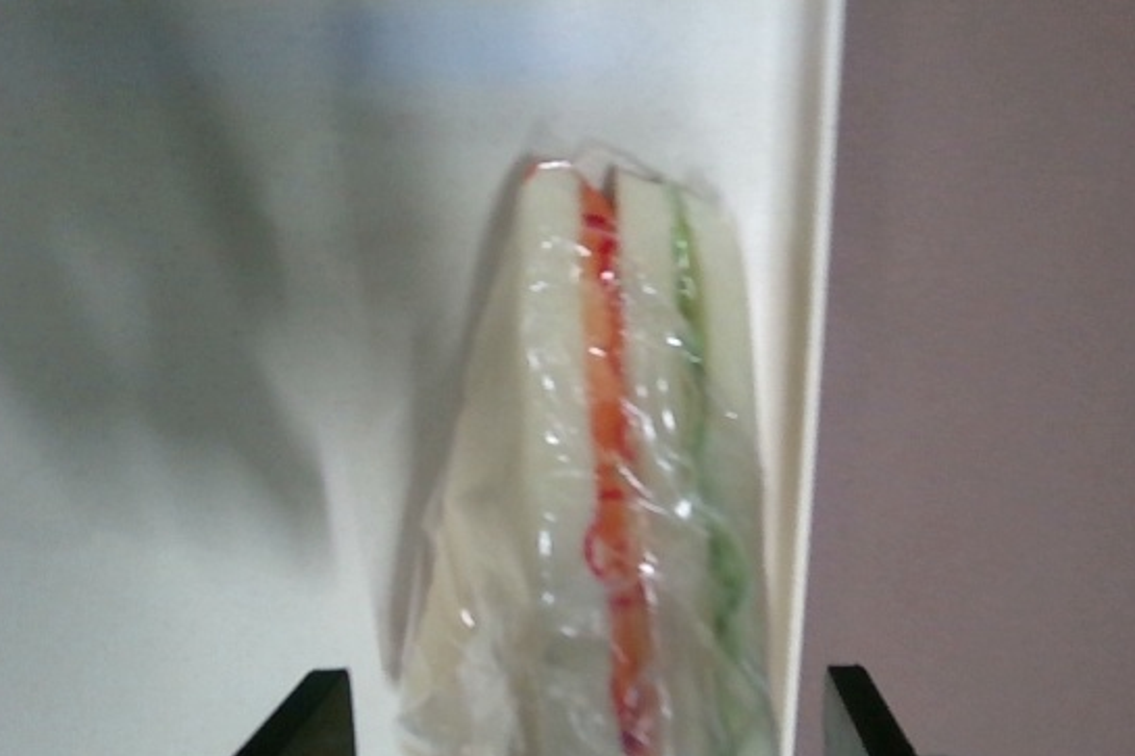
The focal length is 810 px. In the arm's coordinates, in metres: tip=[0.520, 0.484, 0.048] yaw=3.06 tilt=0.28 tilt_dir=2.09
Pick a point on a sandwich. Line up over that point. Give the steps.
Sandwich: pixel (617, 588)
Going straight down, the gripper lands at: (596, 674)
Error right in the picture: about 0.004 m
Error up in the picture: about 0.022 m
Picture right, in the arm's axes = (cos(yaw), sin(yaw)) = (cos(3.06), sin(3.06)) = (-0.997, 0.082)
Picture up, in the arm's axes = (-sin(yaw), cos(yaw)) = (-0.082, -0.997)
Move = error right * picture right + error up * picture up = 0.004 * (-0.997, 0.082) + 0.022 * (-0.082, -0.997) = (-0.006, -0.022) m
Goal = tip + move = (0.520, 0.484) + (-0.006, -0.022) = (0.514, 0.462) m
Length of the move = sqrt((-0.006)^2 + (-0.022)^2) = 0.023 m
Lined up before the move (within 0.02 m)? 0.023 >= 0.02, so no
